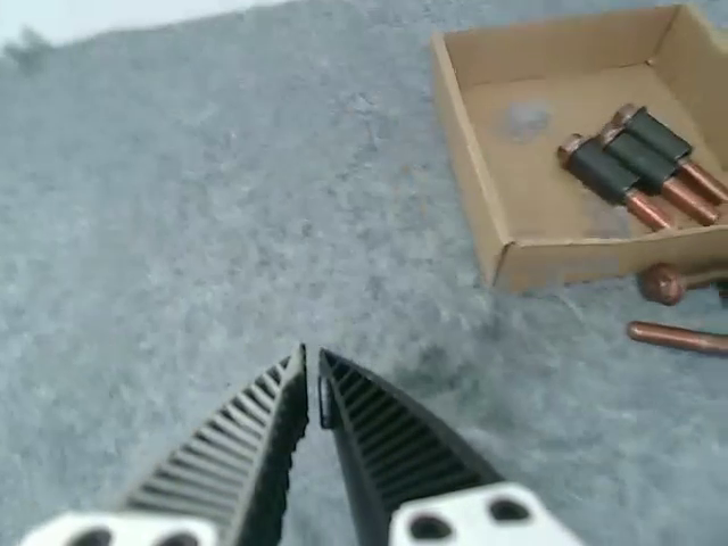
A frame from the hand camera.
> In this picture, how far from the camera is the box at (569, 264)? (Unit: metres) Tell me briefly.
I'd estimate 0.229 m.
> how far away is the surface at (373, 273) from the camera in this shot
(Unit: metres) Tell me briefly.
Approximately 0.259 m.
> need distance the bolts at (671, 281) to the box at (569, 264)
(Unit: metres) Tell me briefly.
~0.046 m
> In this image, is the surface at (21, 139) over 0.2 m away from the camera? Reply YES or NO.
YES.
